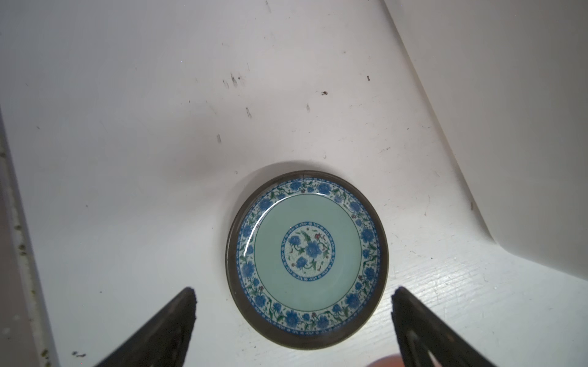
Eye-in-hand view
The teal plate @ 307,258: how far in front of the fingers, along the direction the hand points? The teal plate @ 307,258 is 90 mm ahead.
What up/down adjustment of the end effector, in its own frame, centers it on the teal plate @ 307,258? It's 72 mm down.
